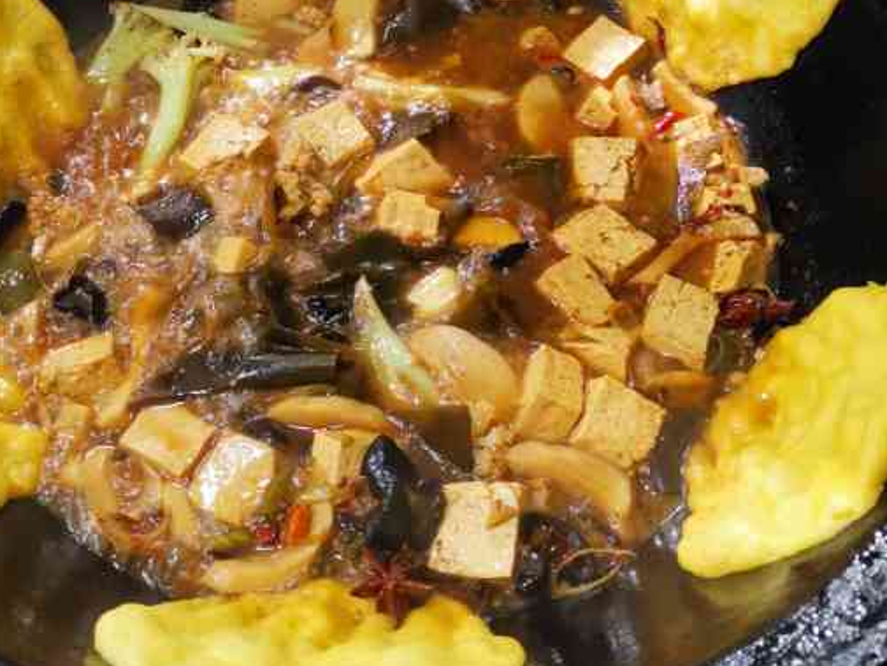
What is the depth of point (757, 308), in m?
0.430
